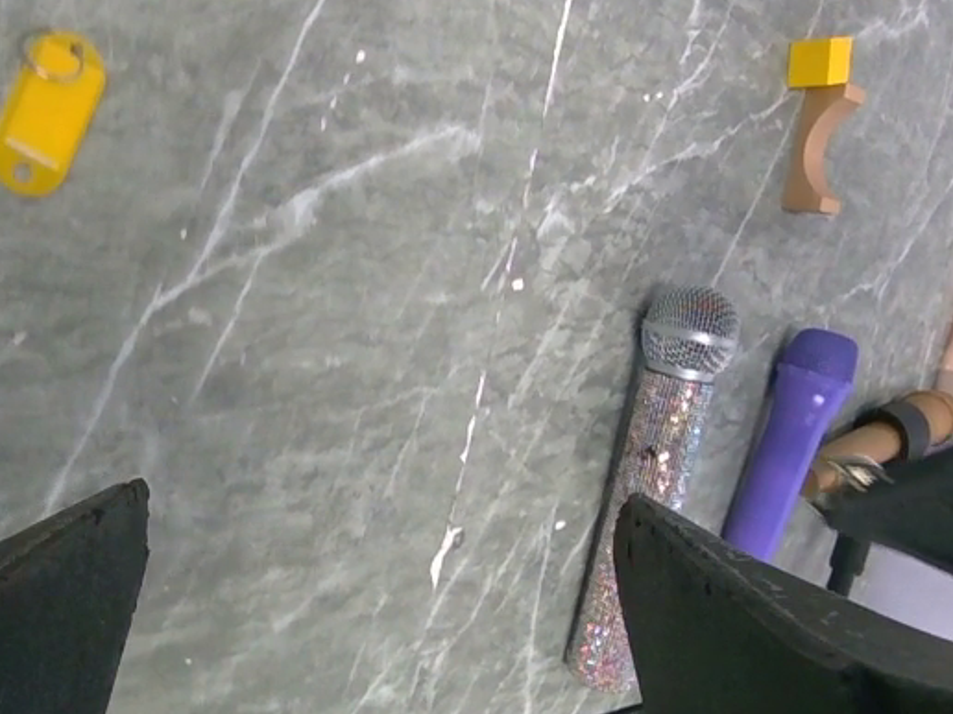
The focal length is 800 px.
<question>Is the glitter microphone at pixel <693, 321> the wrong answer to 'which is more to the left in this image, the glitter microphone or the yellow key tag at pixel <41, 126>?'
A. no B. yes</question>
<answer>B</answer>
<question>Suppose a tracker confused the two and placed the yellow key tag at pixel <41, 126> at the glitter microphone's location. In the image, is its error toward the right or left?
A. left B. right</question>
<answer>B</answer>
